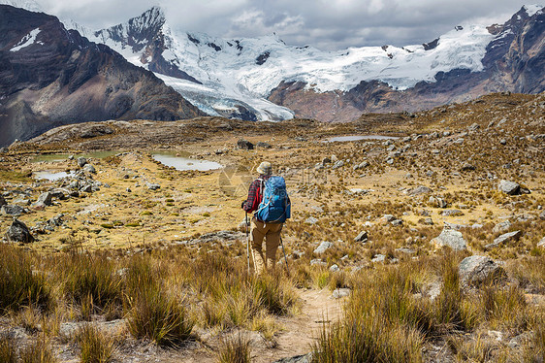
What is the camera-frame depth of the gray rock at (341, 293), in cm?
607.0
